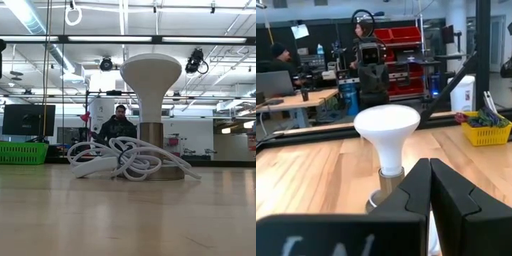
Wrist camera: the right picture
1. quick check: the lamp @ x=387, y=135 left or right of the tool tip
left
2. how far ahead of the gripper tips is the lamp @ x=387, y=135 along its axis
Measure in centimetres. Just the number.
18
